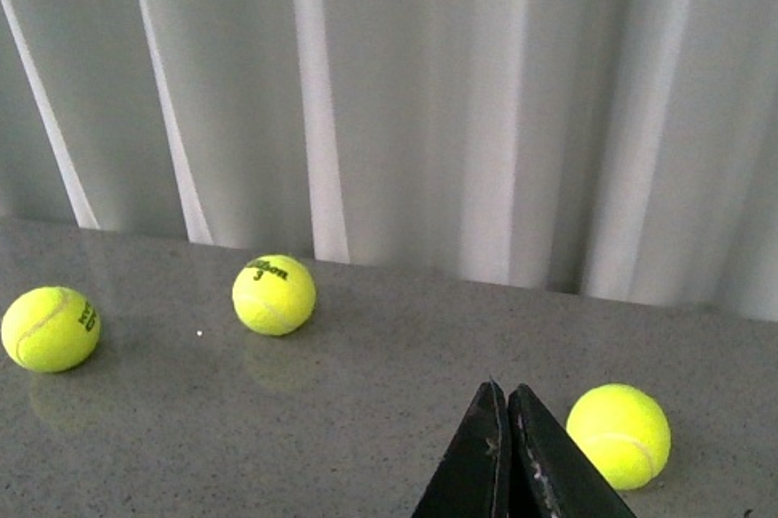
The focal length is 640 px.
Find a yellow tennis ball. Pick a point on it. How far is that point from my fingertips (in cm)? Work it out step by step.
Where the fingertips would meet: pixel (488, 401), depth ~ 10.0 cm
Yellow tennis ball: pixel (618, 425), depth ~ 40.3 cm
Ahead = object depth - fingertip depth = 40.3 - 10.0 = 30.3 cm
Right of the fingertips ~ 10.6 cm
Down from the fingertips ~ 8.4 cm
Straight-line distance = sqrt(ahead**2 + right**2 + down**2) = sqrt(30.3**2 + 10.6**2 + 8.4**2) = 33.2 cm
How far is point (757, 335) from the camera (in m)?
0.581
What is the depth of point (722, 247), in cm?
60.7
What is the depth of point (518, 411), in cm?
9.1
